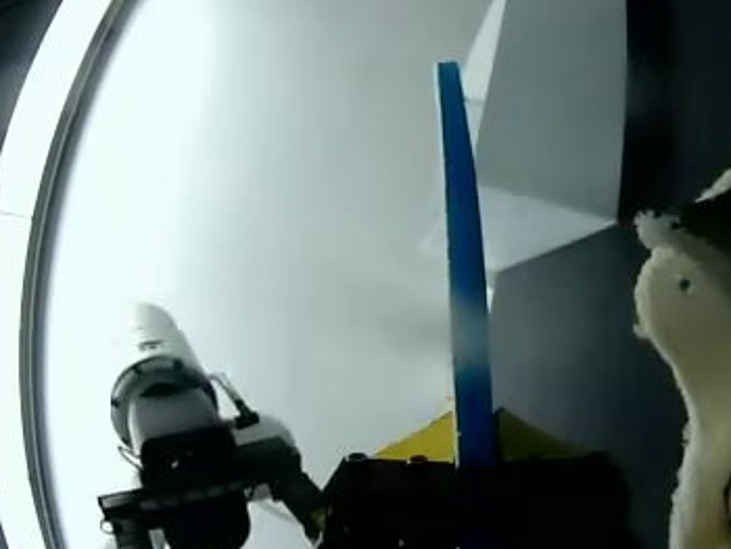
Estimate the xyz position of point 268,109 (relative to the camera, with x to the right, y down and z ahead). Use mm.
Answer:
(-414, -640, 1659)

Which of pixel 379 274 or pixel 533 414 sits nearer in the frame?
pixel 533 414

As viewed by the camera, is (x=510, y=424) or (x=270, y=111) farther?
(x=270, y=111)

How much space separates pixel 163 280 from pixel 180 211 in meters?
0.27

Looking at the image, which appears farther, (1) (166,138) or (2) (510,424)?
(1) (166,138)

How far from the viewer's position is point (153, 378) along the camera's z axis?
303mm

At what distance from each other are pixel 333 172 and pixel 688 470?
1590 millimetres

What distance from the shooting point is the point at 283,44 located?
1.67m

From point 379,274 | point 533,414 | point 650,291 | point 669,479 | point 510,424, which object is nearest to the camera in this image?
point 510,424

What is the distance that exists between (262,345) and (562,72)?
4.776 feet

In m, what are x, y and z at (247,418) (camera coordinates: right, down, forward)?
(-0.094, 0.107, 0.317)

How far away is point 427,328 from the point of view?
5.235ft

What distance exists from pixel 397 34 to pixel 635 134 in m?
1.59

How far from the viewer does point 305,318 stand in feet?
5.29

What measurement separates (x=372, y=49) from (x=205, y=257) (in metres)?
1.06

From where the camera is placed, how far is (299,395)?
1.60 meters

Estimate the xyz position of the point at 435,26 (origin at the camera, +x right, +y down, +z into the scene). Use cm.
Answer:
(24.5, -105.4, 165.5)

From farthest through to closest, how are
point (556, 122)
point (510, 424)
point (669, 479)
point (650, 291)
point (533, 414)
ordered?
point (533, 414), point (556, 122), point (669, 479), point (650, 291), point (510, 424)

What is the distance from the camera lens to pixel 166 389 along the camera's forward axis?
11.95 inches

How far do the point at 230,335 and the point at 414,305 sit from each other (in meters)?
0.71

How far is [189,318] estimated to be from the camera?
163.8 cm

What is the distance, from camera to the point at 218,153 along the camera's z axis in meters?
1.66

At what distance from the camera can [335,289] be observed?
1612 mm
